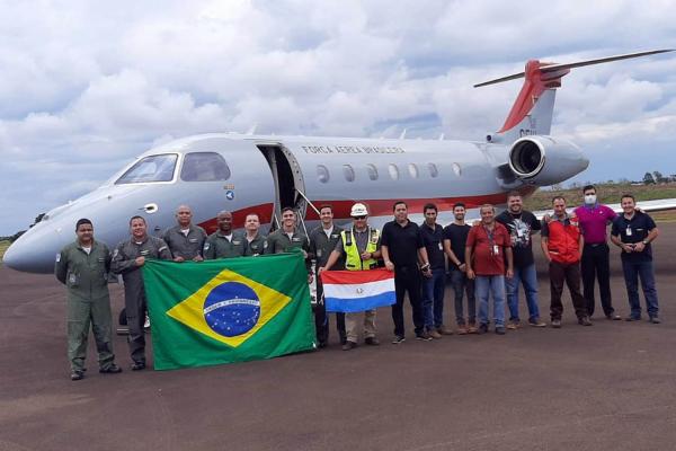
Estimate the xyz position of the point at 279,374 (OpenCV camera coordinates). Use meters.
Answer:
(-0.66, 1.70, 8.54)

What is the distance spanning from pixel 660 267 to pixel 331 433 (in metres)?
15.5

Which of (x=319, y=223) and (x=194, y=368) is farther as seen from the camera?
(x=319, y=223)

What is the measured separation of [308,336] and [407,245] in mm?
1808

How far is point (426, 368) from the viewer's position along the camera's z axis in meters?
8.41

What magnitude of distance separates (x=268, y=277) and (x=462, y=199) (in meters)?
10.5

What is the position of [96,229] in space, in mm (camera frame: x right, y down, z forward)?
(-3785, 62, 11742)

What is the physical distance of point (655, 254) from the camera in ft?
78.6

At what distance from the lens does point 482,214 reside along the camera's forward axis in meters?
10.5

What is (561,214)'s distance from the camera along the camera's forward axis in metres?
10.9

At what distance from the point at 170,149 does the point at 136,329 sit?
17.5 ft

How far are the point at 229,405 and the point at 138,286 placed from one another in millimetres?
2884

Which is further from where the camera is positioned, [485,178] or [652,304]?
[485,178]

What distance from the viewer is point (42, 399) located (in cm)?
794

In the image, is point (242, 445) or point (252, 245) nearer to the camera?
point (242, 445)

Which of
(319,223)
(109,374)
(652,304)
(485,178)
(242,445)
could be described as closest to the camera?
(242,445)

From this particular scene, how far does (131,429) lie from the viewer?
659 cm

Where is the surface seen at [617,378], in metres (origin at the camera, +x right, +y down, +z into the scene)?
(2.77, 1.51, 7.43)

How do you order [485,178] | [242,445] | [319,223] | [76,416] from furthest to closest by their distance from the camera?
[485,178] > [319,223] > [76,416] > [242,445]

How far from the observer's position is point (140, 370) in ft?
30.6

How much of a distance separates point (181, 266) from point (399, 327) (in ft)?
9.90

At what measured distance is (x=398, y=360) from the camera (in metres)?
8.96

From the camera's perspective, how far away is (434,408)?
6.66 m
